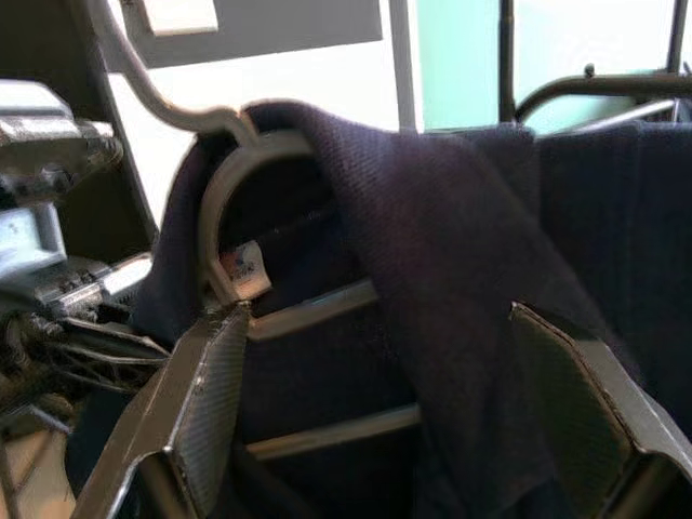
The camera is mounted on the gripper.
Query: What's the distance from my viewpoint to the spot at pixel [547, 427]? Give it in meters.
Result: The depth is 0.089 m.
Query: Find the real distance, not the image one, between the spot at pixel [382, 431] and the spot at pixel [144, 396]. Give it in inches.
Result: About 3.6 in, straight-line.
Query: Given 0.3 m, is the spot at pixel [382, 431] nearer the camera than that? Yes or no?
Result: Yes
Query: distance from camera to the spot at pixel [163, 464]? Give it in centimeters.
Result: Maybe 6.5 cm.
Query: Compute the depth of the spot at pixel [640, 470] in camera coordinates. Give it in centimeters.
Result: Looks like 6.5 cm.
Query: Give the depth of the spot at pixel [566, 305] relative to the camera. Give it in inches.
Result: 4.8 in from the camera.
